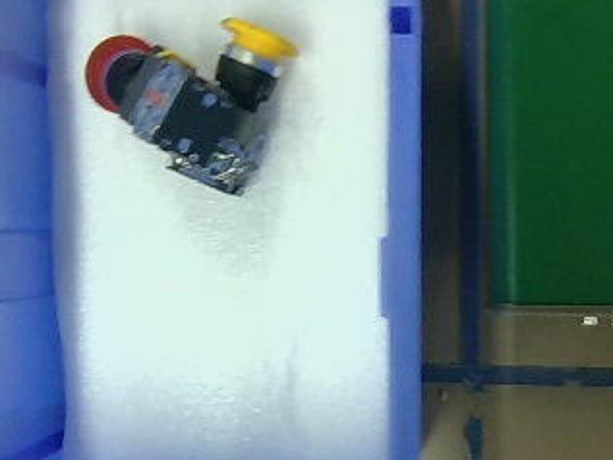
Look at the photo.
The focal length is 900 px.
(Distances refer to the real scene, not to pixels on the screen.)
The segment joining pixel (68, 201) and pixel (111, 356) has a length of 0.080 m.
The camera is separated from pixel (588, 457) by 0.455 m.
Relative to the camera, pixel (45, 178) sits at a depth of 0.457 m.
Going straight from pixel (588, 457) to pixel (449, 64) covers 0.217 m.
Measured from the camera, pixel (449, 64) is 0.467 m away.
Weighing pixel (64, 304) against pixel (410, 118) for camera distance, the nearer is pixel (410, 118).
